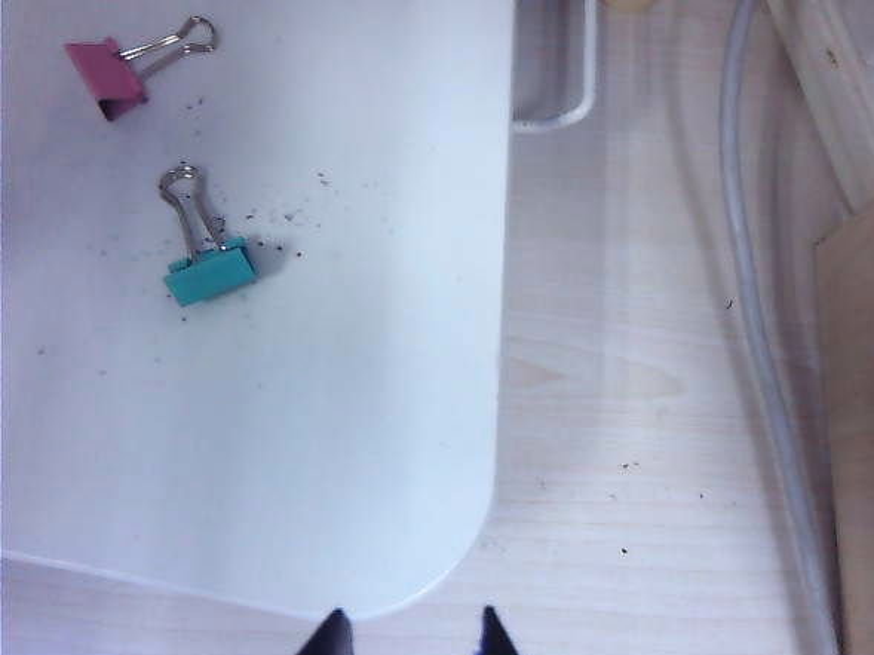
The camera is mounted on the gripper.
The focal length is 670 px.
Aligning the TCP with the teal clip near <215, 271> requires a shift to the left.
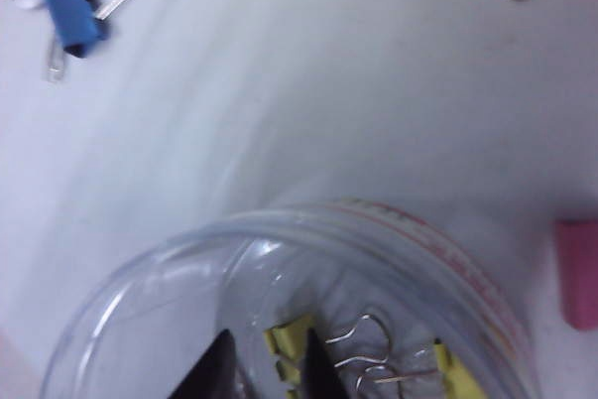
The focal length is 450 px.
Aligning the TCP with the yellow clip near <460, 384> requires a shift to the right.
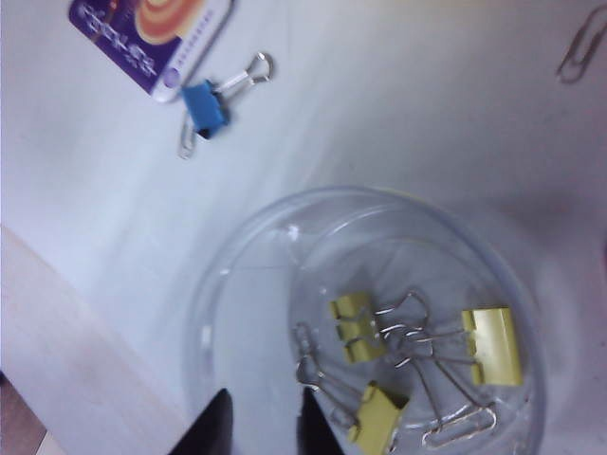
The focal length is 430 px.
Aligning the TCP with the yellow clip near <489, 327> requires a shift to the right.
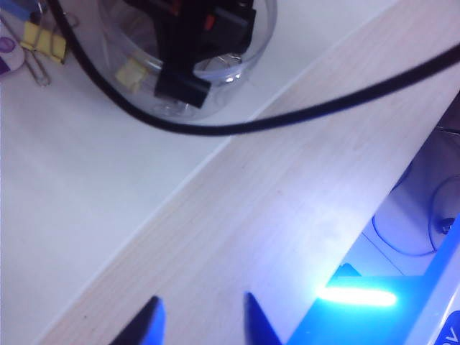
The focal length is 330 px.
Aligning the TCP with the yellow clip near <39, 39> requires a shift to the left.
